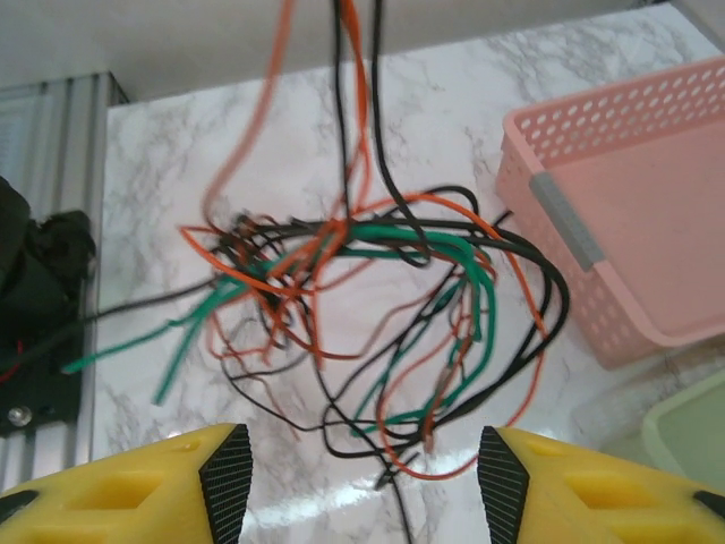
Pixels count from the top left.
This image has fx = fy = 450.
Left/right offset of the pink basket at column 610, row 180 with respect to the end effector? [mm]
right 231 mm
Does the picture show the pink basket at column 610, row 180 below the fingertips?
no
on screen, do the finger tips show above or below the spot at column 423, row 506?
above
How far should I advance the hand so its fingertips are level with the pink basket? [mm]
around 351 mm
